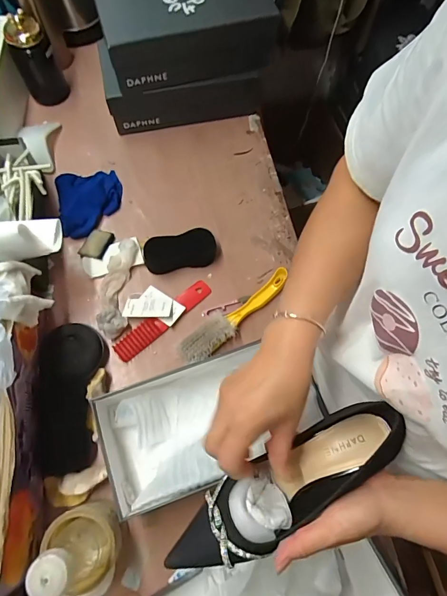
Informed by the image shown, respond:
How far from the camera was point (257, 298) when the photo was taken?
2.084 feet

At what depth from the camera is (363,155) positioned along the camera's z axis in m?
0.335

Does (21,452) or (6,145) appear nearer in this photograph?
(21,452)

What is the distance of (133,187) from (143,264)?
0.168 m

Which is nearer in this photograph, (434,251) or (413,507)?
(434,251)

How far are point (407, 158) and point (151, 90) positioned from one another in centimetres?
56.3

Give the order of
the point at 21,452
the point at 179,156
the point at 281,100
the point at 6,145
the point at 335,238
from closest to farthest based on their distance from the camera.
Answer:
the point at 335,238
the point at 21,452
the point at 6,145
the point at 179,156
the point at 281,100

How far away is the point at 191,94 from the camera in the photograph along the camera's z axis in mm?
705

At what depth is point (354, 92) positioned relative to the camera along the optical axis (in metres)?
1.199

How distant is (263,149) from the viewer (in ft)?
2.508

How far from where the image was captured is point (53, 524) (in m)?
0.445

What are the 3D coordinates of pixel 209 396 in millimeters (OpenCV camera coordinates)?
(-21, 156, 585)

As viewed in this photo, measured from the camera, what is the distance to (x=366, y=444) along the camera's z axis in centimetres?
35.6

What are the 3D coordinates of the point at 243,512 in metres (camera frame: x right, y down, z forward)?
(0.019, 0.204, 0.351)

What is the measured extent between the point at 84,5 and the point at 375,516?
3.104 feet

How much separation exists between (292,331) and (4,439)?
0.352 metres

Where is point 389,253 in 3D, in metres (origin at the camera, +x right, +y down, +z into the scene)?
(0.124, -0.034, 0.275)

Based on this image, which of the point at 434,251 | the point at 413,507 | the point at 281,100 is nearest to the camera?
the point at 434,251

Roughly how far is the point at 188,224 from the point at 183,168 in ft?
0.431

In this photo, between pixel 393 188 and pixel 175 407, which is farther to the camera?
pixel 175 407

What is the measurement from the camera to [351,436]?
364 millimetres

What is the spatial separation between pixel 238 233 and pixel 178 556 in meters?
0.508

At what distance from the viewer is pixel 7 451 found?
16.55 inches
